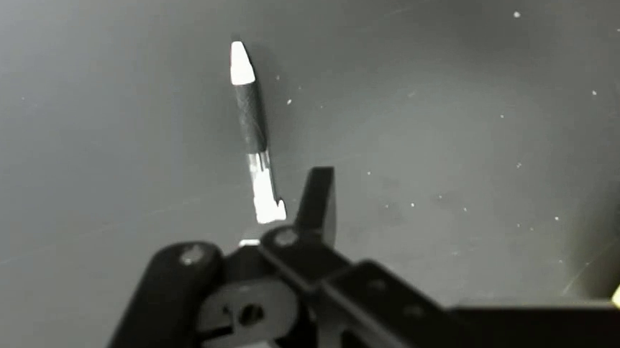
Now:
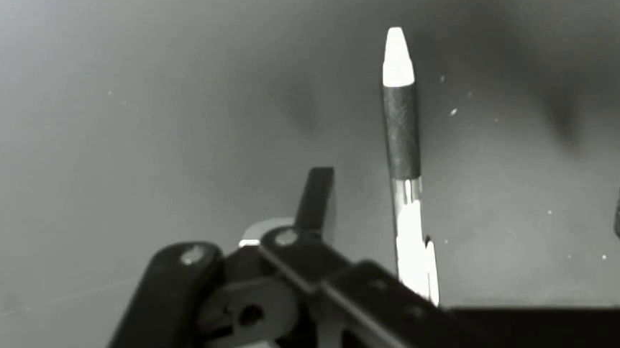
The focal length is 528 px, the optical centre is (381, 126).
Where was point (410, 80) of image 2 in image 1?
[251, 79]
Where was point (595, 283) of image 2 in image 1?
[407, 223]
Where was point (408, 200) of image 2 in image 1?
[261, 168]
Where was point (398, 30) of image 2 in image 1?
[239, 43]
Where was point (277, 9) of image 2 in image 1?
[146, 31]
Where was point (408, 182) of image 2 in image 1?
[258, 155]
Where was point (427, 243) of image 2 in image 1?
[279, 203]
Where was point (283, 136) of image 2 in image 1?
[159, 125]
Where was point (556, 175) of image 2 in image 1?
[367, 144]
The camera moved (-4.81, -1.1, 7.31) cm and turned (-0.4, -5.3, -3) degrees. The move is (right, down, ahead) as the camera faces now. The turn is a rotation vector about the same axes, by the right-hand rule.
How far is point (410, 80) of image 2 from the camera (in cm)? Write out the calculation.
In image 1: (251, 79)
Lens distortion: small
Without the rotation = (251, 79) rotated by (0.4, 5.3, 3) degrees = (304, 71)
Disparity in x = 304 − 410 = -106 px
Pixels from centre = 304 − 381 = -77 px
Depth = (focal length × move right − pixels from centre × move ahead) / disparity = (528 × (-4.81) − (-77) × 7.31) / (-106) = (-2539.68 − (-562.87)) / (-106) = -1976.81 / (-106) = 18.6 cm
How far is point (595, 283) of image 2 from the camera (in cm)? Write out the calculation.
In image 1: (407, 223)
Lens distortion: small
Without the rotation = (407, 223) rotated by (0.4, 5.3, 3) degrees = (451, 223)
Disparity in x = 451 − 595 = -144 px
Pixels from centre = 451 − 381 = 70 px
Depth = (focal length × move right − pixels from centre × move ahead) / disparity = (528 × (-4.81) − 70 × 7.31) / (-144) = (-2539.68 − 511.7) / (-144) = -3051.38 / (-144) = 21.2 cm
